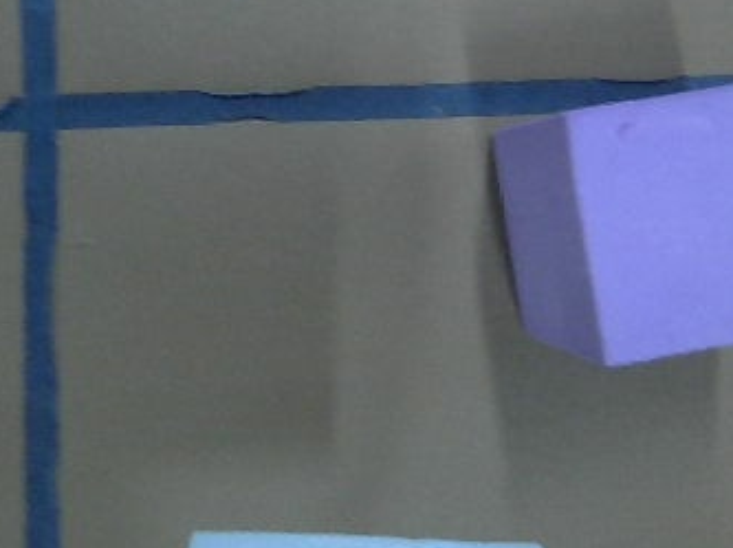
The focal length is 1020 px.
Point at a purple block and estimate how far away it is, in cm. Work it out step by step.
Location: (670, 221)
Edge pixels: (652, 99), (693, 349)
Span in pixels = √((693 − 652)² + (349 − 99)²) = 253 px
Real span ≈ 5.8 cm
Depth = focal length × real span ÷ span in pixels = 1020 × 5.8 ÷ 253 = 23.4 cm
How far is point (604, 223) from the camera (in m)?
0.23
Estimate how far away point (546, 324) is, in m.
0.27
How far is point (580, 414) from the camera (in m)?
0.29
